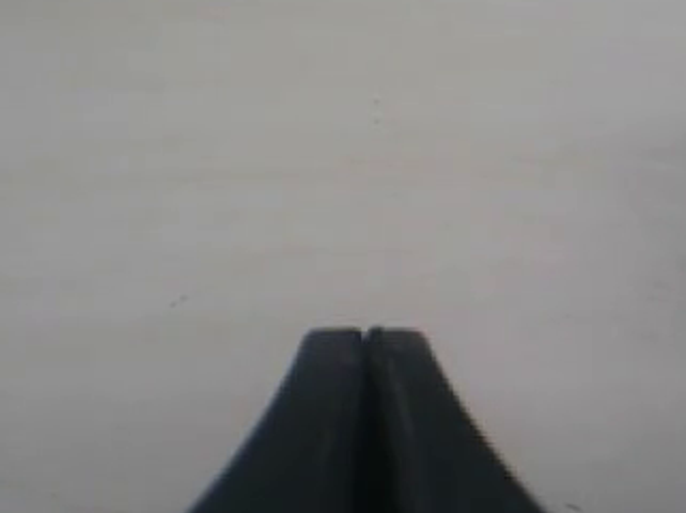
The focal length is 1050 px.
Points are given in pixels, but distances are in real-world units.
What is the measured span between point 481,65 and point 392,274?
0.156 metres

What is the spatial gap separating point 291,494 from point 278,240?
0.320 metres

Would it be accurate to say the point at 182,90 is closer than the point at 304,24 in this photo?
Yes

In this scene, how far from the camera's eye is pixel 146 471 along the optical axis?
12.81 inches

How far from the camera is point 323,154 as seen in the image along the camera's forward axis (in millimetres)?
443

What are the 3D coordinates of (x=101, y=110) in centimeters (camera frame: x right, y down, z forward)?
(-10.6, -6.4, 46.2)

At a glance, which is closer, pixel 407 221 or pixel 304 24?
pixel 407 221

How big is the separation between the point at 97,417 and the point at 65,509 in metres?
0.033

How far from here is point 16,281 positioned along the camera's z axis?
0.382m

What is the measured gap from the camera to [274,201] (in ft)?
1.375

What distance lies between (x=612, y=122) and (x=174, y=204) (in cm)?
20.0

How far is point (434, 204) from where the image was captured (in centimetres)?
42.2

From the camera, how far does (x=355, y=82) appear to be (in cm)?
48.5

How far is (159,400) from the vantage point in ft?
1.129

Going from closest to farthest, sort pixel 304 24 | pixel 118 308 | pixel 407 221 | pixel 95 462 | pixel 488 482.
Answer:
pixel 488 482 < pixel 95 462 < pixel 118 308 < pixel 407 221 < pixel 304 24

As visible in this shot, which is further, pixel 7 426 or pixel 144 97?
pixel 144 97

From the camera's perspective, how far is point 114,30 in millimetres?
511

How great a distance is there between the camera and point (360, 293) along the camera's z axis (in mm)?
383

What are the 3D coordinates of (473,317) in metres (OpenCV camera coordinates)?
(0.046, 0.021, 0.376)

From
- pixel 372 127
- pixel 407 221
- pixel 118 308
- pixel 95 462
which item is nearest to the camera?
pixel 95 462

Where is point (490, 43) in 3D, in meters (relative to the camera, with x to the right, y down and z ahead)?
(0.074, -0.106, 0.517)

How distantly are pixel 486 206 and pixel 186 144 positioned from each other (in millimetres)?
129

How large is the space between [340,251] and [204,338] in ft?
0.214
